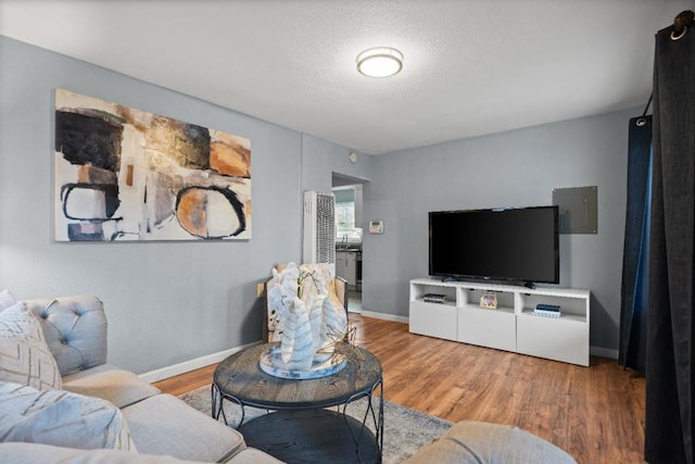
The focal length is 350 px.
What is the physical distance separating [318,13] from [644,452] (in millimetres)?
2845

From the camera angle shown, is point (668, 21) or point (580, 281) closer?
point (668, 21)

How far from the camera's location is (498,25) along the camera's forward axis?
204 cm

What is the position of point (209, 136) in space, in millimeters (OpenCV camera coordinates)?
(-1257, -868, 3164)

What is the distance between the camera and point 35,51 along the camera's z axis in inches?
88.6

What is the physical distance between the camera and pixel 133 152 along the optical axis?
105 inches

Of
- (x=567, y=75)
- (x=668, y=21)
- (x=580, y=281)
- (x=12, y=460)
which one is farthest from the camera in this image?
(x=580, y=281)

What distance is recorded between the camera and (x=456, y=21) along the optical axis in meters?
2.00

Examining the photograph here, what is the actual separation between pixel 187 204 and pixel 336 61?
1715 millimetres

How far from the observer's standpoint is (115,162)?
8.42ft

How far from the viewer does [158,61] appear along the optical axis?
8.02ft

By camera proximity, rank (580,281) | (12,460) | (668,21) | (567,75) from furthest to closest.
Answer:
(580,281) → (567,75) → (668,21) → (12,460)

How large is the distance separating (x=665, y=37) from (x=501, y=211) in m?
2.39

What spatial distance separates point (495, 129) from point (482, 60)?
1755mm

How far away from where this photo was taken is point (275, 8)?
1.89 meters

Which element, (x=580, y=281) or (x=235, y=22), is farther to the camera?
(x=580, y=281)

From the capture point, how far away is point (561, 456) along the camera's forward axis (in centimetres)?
65

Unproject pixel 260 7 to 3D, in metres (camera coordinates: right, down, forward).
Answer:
(-0.47, -1.21, 1.88)

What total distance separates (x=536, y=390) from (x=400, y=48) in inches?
107

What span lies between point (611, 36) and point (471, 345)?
3.00 meters

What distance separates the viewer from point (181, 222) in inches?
117

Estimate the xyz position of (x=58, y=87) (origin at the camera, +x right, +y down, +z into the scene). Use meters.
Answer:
(-1.94, -0.97, 2.34)

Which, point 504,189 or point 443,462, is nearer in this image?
point 443,462
